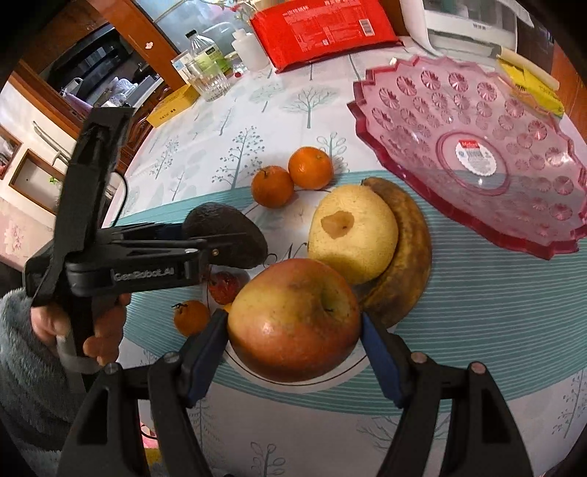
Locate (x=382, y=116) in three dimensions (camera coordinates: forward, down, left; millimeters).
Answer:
(179, -134, -87)

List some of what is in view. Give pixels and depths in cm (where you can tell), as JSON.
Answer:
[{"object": "empty pink glass fruit dish", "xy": [477, 161]}, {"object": "red-yellow apple", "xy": [294, 319], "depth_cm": 8.5}, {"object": "yellow pear", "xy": [351, 232], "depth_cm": 13.9}, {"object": "red bag", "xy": [320, 28]}, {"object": "white appliance", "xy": [462, 22]}, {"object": "brown banana", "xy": [407, 257], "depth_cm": 14.6}]

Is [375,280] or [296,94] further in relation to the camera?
[296,94]

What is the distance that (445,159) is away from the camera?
18.6 cm

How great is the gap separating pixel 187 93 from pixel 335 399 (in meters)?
0.72

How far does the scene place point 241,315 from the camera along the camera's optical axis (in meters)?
0.09

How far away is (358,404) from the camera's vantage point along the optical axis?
0.481ft

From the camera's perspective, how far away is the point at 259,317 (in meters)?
0.09

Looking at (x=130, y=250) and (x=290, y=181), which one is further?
(x=290, y=181)

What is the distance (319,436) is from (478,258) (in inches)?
8.19

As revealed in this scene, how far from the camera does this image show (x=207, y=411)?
0.604ft

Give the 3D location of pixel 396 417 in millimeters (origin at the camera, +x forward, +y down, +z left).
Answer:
(131, 132, -82)

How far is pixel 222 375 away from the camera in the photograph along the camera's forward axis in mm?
194

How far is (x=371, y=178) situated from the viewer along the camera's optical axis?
0.617 ft

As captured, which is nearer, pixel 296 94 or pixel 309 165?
pixel 309 165

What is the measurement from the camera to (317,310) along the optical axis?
0.09m

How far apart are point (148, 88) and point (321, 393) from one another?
2.00 meters

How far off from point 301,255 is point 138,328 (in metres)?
0.27
